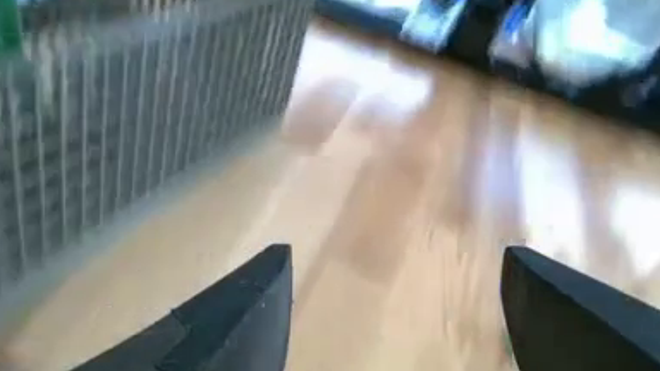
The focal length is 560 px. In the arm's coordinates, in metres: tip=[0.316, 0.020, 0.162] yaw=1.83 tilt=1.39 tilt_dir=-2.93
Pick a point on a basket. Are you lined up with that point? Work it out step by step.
Basket: pixel (42, 194)
Spot straight below the gripper: below the image
Gap right in the image ≈ -0.125 m
Gap up in the image ≈ 0.127 m
Image right, in the arm's axes = (cos(yaw), sin(yaw)) = (cos(1.83), sin(1.83)) = (-0.256, 0.967)
Image up, in the arm's axes = (-sin(yaw), cos(yaw)) = (-0.967, -0.256)
Move = gap right × image right + gap up × image up = -0.125 × (-0.256, 0.967) + 0.127 × (-0.967, -0.256) = (-0.091, -0.153) m
Target = tip + move = (0.316, 0.020) + (-0.091, -0.153) = (0.225, -0.133) m
Distance to move = √((-0.091)² + (-0.153)²) = 0.178 m
Lined up (within 0.02 m)? 0.178 ≥ 0.02, so no
